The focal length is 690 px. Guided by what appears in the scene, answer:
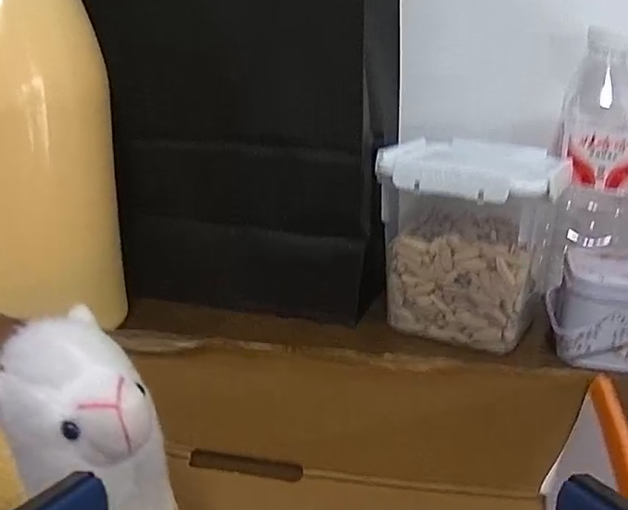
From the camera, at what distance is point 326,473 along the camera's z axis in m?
0.33

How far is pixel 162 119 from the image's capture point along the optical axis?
0.52m

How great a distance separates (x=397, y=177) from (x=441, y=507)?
219mm

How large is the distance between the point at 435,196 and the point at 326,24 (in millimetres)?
136

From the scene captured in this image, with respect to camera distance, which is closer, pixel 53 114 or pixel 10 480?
pixel 10 480

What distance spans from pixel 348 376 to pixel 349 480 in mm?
56

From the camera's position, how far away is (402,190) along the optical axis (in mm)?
450

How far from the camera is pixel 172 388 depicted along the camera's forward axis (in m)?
0.33

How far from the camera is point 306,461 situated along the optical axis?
32.8 cm

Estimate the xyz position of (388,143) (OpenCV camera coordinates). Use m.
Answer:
(0.054, -0.083, 0.504)

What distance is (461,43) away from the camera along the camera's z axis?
1.749ft

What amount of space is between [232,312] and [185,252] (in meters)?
0.06

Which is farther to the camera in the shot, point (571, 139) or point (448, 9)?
point (448, 9)

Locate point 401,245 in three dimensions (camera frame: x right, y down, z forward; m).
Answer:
(0.059, -0.007, 0.466)

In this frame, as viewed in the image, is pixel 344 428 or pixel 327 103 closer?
pixel 344 428

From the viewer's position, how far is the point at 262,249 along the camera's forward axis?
510 millimetres

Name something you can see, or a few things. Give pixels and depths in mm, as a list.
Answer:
- box (380, 417): 309 mm

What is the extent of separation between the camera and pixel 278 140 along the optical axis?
48.5 cm
